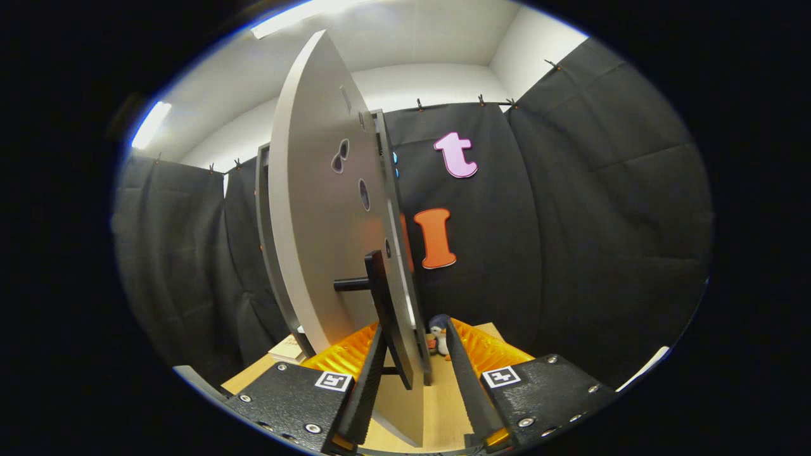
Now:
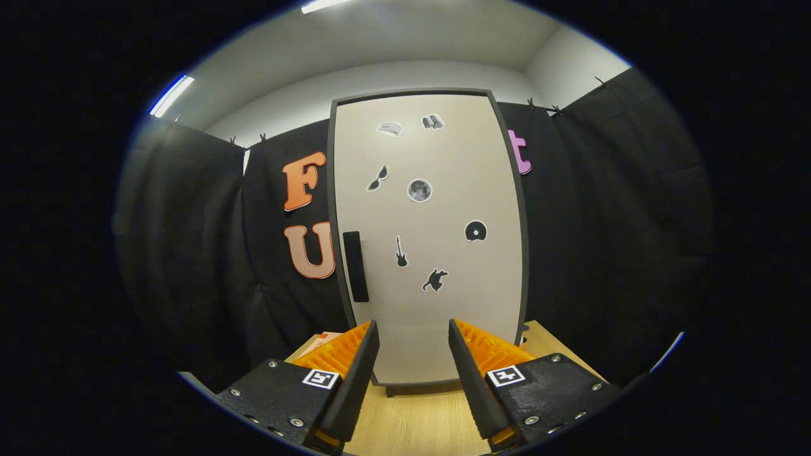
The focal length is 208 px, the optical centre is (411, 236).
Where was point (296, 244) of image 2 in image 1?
hidden
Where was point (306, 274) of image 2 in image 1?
hidden
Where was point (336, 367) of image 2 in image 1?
on the gripper
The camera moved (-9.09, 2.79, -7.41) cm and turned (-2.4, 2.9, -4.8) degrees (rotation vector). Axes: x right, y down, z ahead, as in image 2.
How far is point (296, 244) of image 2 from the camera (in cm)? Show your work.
Same point in image 1: hidden, so can't triangulate
Depth by eye ≈ 88.5 cm
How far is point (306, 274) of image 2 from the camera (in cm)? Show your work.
Same point in image 1: hidden, so can't triangulate
Depth by eye ≈ 88.9 cm
